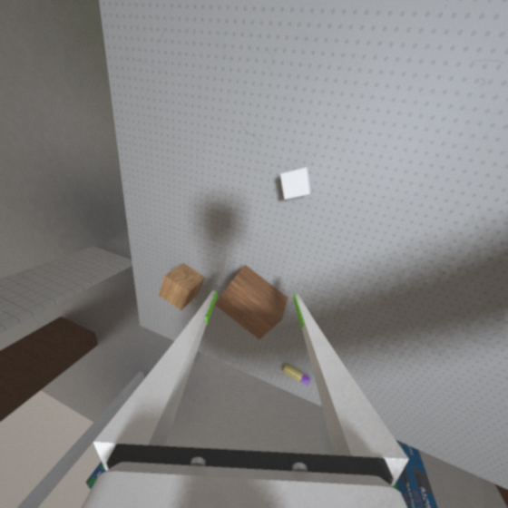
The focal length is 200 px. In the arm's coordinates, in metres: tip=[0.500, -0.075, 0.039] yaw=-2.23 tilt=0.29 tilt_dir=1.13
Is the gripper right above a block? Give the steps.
Block: at (252, 302)
Spot straight below the gripper: (273, 260)
Offset right in the picture ≈ -0.012 m
Offset up in the picture ≈ -0.036 m
Picture right, in the arm's axes = (cos(yaw), sin(yaw)) = (cos(-2.23), sin(-2.23)) = (-0.612, -0.790)
Picture up, in the arm's axes = (-sin(yaw), cos(yaw)) = (0.790, -0.612)
Move = offset right · picture right + offset up · picture up = -0.012 · (-0.612, -0.790) + (-0.036) · (0.790, -0.612) = (-0.021, 0.032) m
Goal = tip + move = (0.500, -0.075) + (-0.021, 0.032) = (0.479, -0.043) m
Length of the move = √((-0.021)² + 0.032²) = 0.038 m
Lined up (within 0.02 m)? 0.038 ≥ 0.02, so no
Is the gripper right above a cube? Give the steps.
Cube: at (296, 183)
Spot straight below the gripper: (273, 260)
Offset right in the picture ≈ 0.021 m
Offset up in the picture ≈ 0.096 m
Picture right, in the arm's axes = (cos(yaw), sin(yaw)) = (cos(-2.23), sin(-2.23)) = (-0.612, -0.790)
Picture up, in the arm's axes = (-sin(yaw), cos(yaw)) = (0.790, -0.612)
Move = offset right · picture right + offset up · picture up = 0.021 · (-0.612, -0.790) + 0.096 · (0.790, -0.612) = (0.063, -0.075) m
Goal = tip + move = (0.500, -0.075) + (0.063, -0.075) = (0.563, -0.150) m
Length of the move = √(0.063² + (-0.075)²) = 0.098 m
Lined up (within 0.02 m)? 0.098 ≥ 0.02, so no
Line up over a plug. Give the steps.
Plug: at (296, 374)
Spot straight below the gripper: (273, 260)
Offset right in the picture ≈ 0.051 m
Offset up in the picture ≈ -0.180 m
Picture right, in the arm's axes = (cos(yaw), sin(yaw)) = (cos(-2.23), sin(-2.23)) = (-0.612, -0.790)
Picture up, in the arm's axes = (-sin(yaw), cos(yaw)) = (0.790, -0.612)
Move = offset right · picture right + offset up · picture up = 0.051 · (-0.612, -0.790) + (-0.180) · (0.790, -0.612) = (-0.173, 0.070) m
Goal = tip + move = (0.500, -0.075) + (-0.173, 0.070) = (0.327, -0.005) m
Length of the move = √((-0.173)² + 0.070²) = 0.187 m
Lined up before the move (within 0.02 m)? 0.187 ≥ 0.02, so no
